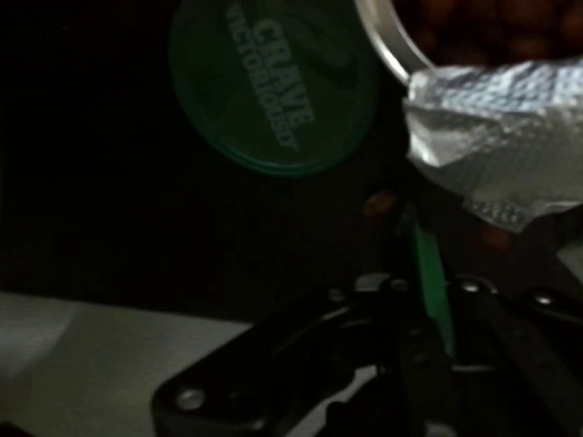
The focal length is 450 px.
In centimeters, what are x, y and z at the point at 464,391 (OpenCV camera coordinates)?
(3.4, 3.4, 8.6)

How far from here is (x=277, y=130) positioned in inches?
7.78

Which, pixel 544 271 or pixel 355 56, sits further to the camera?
pixel 544 271

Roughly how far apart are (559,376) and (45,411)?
0.297 m

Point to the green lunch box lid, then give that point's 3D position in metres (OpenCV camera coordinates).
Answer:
(432, 266), at (0.045, 0.015, 0.139)

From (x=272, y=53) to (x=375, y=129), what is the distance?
52 mm

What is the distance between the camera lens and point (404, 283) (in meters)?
0.126

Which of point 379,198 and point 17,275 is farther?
point 17,275

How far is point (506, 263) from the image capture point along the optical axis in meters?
0.214

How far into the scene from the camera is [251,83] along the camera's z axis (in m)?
0.187

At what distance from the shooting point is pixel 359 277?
9.22 inches

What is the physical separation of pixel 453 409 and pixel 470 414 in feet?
0.034

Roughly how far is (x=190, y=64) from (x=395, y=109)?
0.086 metres

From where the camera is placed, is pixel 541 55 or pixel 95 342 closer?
pixel 541 55

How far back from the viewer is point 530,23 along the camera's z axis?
12.1 cm

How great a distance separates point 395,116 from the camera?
183mm

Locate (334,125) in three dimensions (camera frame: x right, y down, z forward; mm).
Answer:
(19, -40, 189)

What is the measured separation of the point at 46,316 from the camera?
309 millimetres
